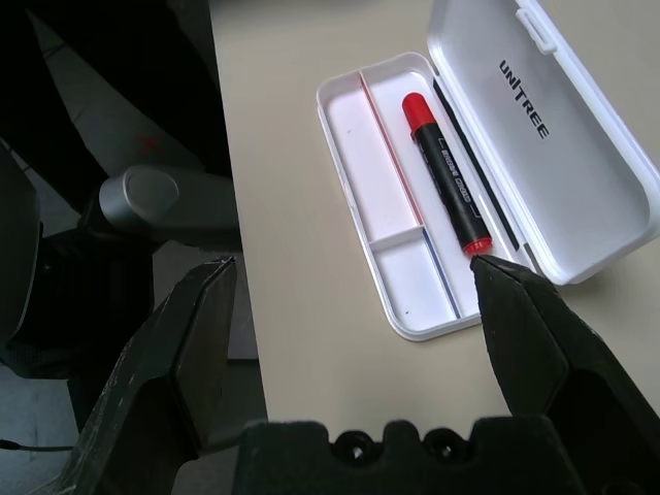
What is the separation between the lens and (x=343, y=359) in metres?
0.241

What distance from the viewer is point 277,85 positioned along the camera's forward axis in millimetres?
331

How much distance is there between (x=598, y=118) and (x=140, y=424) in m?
0.191

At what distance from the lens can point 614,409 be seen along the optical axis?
0.227 feet

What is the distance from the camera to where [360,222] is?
0.265 metres

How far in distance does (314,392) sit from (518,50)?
219 mm

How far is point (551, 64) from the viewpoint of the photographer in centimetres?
19.0

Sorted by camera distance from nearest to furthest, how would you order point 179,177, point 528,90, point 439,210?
point 528,90 < point 439,210 < point 179,177

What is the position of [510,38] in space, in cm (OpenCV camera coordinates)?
(10.0, -11.1, 21.5)

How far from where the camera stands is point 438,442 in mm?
61

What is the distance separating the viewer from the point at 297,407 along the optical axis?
23.5cm

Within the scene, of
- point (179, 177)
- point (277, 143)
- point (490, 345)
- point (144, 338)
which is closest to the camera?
point (144, 338)

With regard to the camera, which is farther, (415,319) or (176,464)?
(415,319)

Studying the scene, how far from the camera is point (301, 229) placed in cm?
27.8

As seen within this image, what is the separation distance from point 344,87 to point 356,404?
231mm

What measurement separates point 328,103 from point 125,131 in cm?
125.8

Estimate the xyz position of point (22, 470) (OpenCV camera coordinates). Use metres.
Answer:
(-0.778, 0.577, 1.034)

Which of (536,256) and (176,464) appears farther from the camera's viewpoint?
(536,256)

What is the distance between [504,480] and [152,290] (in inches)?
17.23

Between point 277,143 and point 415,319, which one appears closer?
point 415,319

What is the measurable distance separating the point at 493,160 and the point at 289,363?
0.178 m

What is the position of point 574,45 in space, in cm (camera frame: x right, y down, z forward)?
(18.1, -14.6, 29.1)

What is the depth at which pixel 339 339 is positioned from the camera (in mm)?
246
